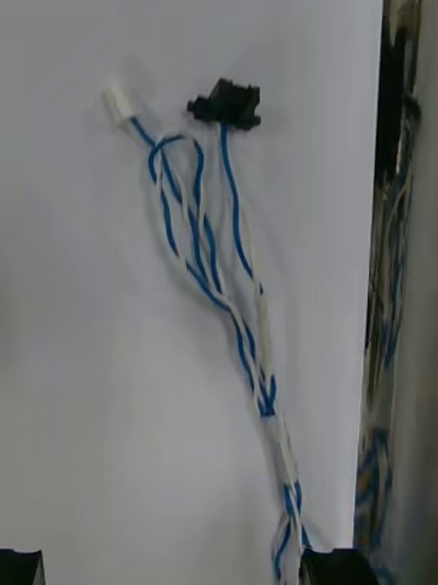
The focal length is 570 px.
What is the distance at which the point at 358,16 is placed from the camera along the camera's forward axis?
0.117 metres

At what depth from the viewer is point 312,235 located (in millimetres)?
130

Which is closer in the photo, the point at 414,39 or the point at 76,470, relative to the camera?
the point at 414,39

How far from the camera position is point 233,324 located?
0.134m

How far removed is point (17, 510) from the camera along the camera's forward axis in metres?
0.143

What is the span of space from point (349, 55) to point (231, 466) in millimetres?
100

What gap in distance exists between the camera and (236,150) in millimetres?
123

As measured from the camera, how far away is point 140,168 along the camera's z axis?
0.121 meters

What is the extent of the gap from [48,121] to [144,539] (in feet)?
0.355

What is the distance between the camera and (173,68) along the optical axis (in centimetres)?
11.6

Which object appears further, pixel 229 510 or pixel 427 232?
pixel 229 510

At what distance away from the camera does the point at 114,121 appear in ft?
0.386

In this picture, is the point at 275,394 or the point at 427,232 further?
the point at 275,394

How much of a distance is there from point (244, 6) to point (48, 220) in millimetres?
60

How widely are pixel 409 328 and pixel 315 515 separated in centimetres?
6.0

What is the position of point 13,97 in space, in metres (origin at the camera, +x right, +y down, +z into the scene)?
(-0.043, -0.041, 0.114)

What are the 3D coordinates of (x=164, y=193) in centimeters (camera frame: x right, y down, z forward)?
(-1.2, -2.2, 12.3)

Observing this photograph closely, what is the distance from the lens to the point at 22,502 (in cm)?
14.2

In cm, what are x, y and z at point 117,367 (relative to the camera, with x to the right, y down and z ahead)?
(-2.4, 1.8, 13.4)

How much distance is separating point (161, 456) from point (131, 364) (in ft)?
0.087

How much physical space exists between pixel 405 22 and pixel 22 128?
0.081 metres
